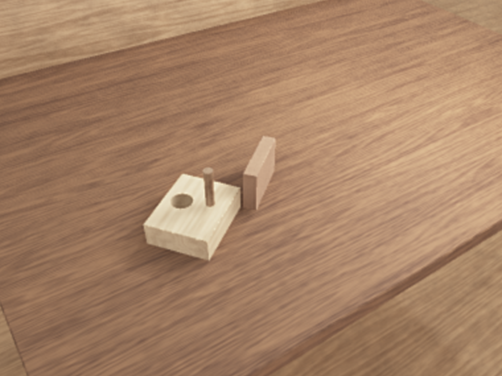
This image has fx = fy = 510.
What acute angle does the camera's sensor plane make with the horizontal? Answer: 50°
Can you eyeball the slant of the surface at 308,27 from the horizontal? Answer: 0°
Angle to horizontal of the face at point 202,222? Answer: 0°
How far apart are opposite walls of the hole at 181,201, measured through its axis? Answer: 3.2 cm
